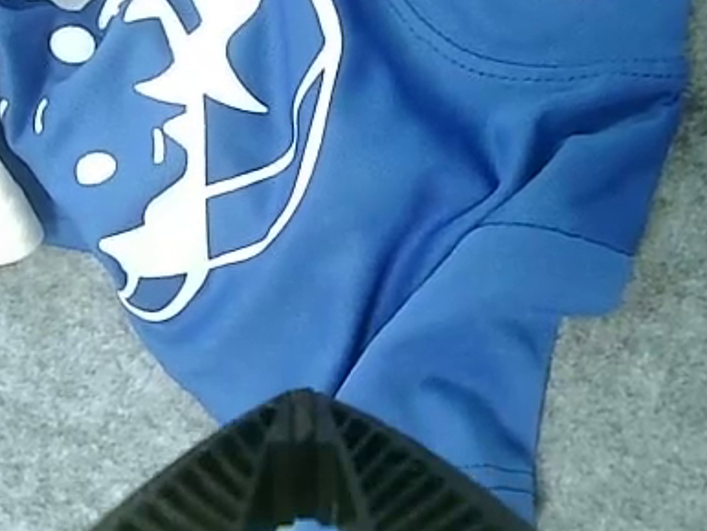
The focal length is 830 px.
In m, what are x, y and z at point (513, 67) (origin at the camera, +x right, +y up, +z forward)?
(0.044, 0.055, 0.228)

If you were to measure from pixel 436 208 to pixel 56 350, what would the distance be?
133 millimetres

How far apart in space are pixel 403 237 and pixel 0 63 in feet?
0.379

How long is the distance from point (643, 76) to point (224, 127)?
112mm

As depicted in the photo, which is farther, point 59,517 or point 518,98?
point 59,517

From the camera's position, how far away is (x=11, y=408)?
27.2cm

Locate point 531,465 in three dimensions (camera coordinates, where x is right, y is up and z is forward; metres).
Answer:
(0.053, -0.059, 0.243)

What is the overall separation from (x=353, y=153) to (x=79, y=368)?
12.0 centimetres

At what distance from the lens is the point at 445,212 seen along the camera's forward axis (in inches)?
8.80

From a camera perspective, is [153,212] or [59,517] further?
[59,517]

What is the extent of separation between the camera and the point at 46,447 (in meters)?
0.272

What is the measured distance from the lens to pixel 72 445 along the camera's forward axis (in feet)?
0.888

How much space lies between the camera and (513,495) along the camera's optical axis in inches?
9.22

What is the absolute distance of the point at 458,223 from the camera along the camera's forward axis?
0.222m

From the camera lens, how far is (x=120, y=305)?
0.262 m

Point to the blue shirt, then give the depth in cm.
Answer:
(458, 164), 22.2 cm

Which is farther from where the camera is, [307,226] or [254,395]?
[254,395]

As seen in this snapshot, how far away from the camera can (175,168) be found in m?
0.222
